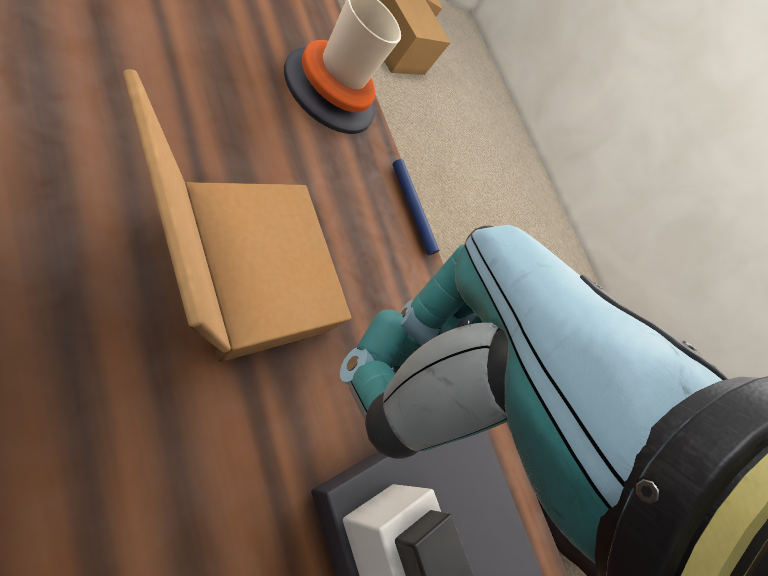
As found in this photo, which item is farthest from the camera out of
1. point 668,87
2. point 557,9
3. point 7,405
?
point 557,9

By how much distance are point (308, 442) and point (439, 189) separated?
1.661 metres

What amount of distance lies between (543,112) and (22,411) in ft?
9.897

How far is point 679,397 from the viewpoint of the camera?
0.213 feet

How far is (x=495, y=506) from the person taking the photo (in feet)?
1.114

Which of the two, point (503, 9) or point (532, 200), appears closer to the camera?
point (532, 200)

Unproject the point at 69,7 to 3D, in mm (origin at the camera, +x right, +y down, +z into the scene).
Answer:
(-268, -239, 307)

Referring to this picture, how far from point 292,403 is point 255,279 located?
10.7cm

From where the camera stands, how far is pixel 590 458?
0.065 meters

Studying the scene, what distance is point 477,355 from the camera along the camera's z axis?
0.311ft

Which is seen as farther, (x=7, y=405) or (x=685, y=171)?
(x=685, y=171)

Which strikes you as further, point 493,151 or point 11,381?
point 493,151

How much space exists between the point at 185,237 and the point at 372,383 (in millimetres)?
115

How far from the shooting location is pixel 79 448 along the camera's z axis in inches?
8.54

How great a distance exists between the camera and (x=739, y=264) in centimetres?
192.7

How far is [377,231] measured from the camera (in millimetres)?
420

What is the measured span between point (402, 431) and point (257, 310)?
18.2 cm

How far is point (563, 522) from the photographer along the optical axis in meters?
0.072

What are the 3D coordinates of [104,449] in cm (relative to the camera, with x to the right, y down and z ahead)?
(-17.3, 10.0, 22.3)

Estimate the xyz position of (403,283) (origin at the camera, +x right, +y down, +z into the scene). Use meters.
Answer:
(0.022, -0.005, 0.414)

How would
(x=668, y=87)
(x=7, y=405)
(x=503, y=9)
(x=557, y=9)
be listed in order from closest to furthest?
(x=7, y=405) → (x=668, y=87) → (x=557, y=9) → (x=503, y=9)

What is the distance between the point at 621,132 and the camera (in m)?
2.232

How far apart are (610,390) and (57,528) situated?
0.285m
